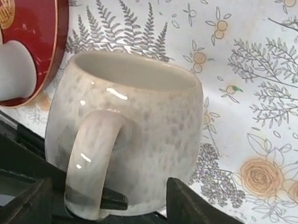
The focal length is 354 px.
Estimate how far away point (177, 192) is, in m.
0.124
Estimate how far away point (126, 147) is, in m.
0.171
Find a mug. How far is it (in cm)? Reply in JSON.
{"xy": [136, 122], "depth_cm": 17.0}
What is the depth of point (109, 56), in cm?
22.6
